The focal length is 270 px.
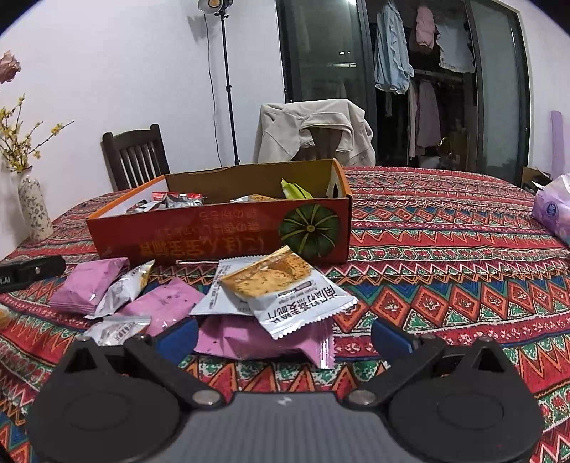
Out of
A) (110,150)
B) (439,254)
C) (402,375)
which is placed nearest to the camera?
(402,375)

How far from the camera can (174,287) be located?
220 mm

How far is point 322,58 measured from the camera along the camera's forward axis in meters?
1.61

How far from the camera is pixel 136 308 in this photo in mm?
191

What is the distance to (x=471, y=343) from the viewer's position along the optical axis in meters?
0.15

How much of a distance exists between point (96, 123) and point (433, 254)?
1.11m

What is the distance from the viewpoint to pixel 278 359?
0.542 ft

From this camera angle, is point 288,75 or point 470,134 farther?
point 470,134

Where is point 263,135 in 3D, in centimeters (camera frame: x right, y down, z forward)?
(-10.5, -56.6, 113.9)

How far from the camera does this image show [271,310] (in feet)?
0.52

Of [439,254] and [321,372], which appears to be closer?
[321,372]

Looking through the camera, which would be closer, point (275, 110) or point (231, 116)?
point (275, 110)

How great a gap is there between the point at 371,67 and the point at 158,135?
159.3 centimetres

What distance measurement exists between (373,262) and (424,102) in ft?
10.79

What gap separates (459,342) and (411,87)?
10.578ft

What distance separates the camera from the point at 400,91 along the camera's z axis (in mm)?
1999

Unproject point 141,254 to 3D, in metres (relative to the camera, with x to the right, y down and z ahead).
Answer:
(-0.173, -0.003, 0.285)

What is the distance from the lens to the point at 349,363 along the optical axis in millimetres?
157

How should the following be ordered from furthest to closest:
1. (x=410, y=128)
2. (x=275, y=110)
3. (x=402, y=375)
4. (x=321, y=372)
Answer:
(x=410, y=128) → (x=275, y=110) → (x=321, y=372) → (x=402, y=375)

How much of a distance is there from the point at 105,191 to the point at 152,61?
776mm

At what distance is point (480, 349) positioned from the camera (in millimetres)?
67

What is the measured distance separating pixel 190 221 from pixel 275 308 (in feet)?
0.48

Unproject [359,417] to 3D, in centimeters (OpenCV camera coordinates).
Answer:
(1.6, 3.5, 4.9)
